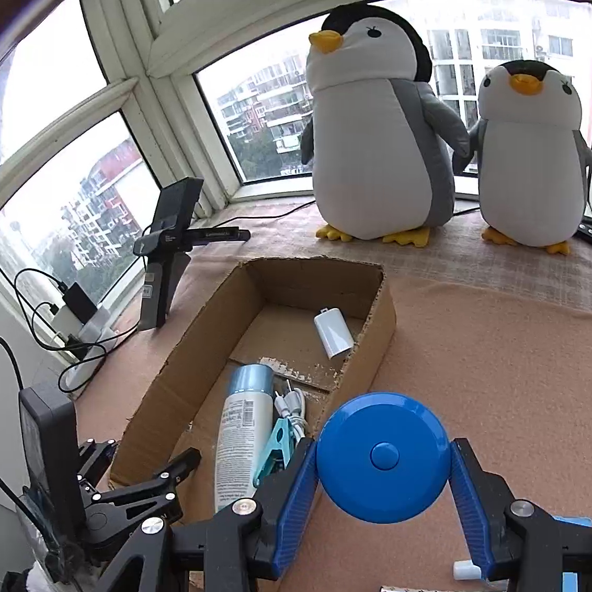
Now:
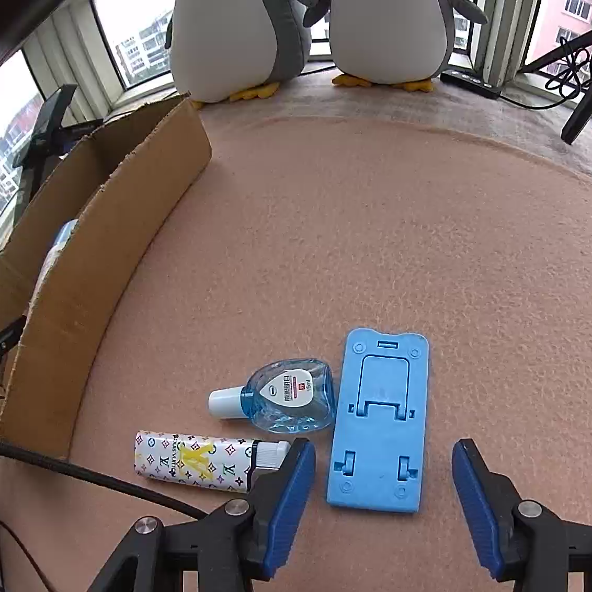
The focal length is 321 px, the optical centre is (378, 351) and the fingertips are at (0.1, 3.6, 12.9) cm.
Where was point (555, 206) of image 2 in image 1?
out of view
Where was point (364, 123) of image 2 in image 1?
[528, 304]
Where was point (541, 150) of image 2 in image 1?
out of view
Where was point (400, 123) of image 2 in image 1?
[556, 306]
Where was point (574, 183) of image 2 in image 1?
out of view
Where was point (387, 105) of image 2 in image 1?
[539, 277]
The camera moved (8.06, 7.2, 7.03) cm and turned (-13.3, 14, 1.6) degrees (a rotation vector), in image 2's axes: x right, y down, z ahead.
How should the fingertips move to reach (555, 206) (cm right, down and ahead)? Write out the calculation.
In image 1: out of view, so can't triangulate
Depth ~ 17.3 cm
Right of the camera ~ 11.7 cm
Down from the camera ~ -9.6 cm
From the fingertips = (right, down, depth) - fingertips = (11.7, -9.6, 17.3) - (0.1, 3.6, 12.9) = (11.6, -13.2, 4.4) cm
Would the fingertips close on that exact spot? no
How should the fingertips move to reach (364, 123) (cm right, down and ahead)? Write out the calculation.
In image 1: (528, 304)
Lens distortion: too large to triangulate
Depth ~ 20.7 cm
Right of the camera ~ -1.1 cm
Down from the camera ~ -18.1 cm
From the fingertips = (right, down, depth) - fingertips = (-1.1, -18.1, 20.7) - (0.1, 3.6, 12.9) = (-1.2, -21.7, 7.8) cm
Would the fingertips close on that exact spot? no
